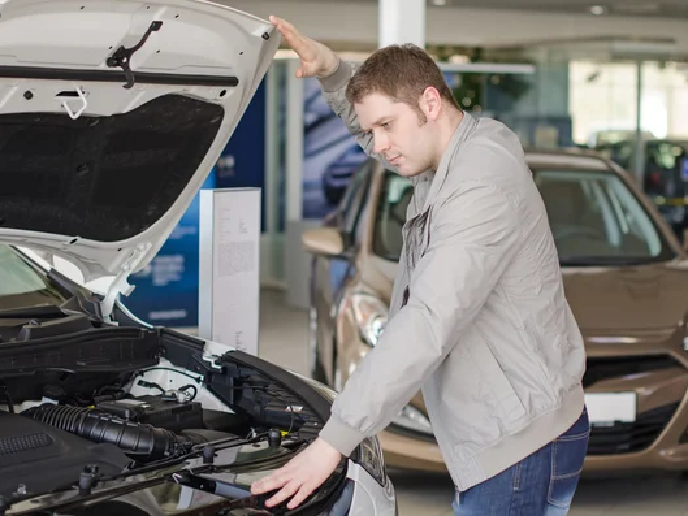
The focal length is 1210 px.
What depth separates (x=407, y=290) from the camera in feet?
8.55

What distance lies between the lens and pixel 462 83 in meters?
13.4

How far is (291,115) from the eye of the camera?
12961 mm

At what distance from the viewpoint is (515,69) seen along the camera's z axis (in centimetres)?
1350

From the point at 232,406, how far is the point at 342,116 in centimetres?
87

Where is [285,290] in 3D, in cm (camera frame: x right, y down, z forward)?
(-64, 36, 1329)

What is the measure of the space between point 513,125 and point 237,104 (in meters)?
11.7

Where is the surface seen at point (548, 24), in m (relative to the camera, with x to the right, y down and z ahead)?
(2.98, -3.41, 17.61)

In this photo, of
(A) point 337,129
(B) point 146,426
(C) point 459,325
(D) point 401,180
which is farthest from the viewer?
(A) point 337,129

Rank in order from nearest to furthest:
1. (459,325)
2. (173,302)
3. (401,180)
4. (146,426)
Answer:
1. (459,325)
2. (146,426)
3. (401,180)
4. (173,302)

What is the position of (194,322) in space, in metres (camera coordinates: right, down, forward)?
(-1.27, 0.55, 10.22)

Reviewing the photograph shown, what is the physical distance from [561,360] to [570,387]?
72mm

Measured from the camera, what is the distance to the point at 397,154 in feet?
8.37

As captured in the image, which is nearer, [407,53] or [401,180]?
[407,53]

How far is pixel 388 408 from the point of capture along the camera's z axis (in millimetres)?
2334

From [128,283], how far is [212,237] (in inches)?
27.4

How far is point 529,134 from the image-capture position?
14944mm

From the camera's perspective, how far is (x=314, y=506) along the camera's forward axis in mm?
2770

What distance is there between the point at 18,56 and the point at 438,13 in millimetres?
15011

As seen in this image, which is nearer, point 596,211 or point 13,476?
point 13,476

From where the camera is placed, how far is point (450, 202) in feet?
8.00

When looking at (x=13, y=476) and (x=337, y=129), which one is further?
(x=337, y=129)

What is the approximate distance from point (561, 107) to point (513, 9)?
277 cm
